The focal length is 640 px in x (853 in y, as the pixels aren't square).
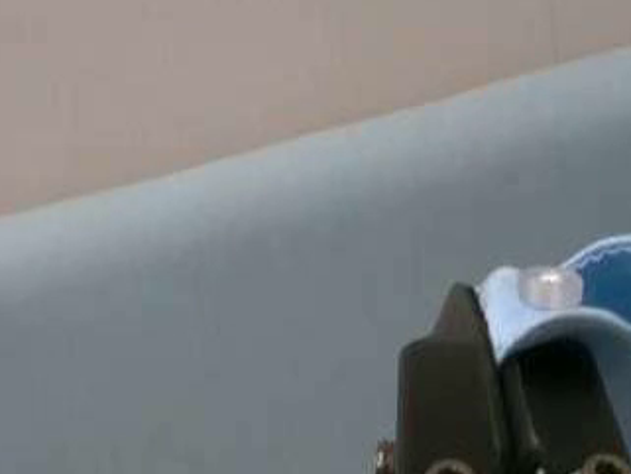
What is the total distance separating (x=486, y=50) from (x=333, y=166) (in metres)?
0.17

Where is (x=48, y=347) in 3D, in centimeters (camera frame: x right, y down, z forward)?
(-23.0, 7.4, 59.3)

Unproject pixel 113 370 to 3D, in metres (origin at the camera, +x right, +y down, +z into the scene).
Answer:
(-0.174, 0.089, 0.583)

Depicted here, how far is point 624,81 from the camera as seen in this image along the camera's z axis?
48.0 centimetres

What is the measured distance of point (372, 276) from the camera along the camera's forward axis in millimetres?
520

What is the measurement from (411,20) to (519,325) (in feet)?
1.65

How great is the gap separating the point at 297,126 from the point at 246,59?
0.07 meters

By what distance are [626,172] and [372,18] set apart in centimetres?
25.3

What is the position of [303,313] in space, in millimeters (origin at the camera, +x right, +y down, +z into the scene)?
(-9, 48, 537)

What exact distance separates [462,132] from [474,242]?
6.7cm

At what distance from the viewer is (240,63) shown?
63.5 cm

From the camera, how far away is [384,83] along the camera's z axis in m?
0.61

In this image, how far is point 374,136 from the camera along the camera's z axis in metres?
0.55

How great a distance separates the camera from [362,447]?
0.54 meters

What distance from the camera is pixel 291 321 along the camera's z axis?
21.28 inches

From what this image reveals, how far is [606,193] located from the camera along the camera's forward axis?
46.9 centimetres

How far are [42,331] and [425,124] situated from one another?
35.6 centimetres

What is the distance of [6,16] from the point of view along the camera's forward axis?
67.0 centimetres
